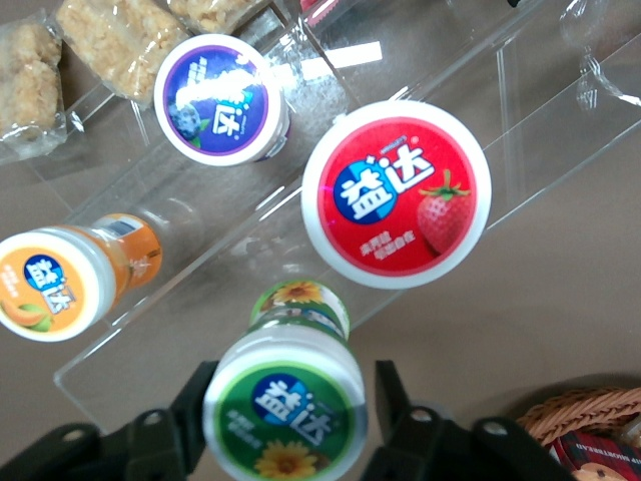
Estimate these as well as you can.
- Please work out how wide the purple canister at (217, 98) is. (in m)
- about 0.05 meters
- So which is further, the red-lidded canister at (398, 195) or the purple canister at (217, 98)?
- the purple canister
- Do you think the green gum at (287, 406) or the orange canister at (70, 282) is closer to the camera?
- the green gum
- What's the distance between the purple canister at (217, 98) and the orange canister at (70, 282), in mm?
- about 110 millimeters
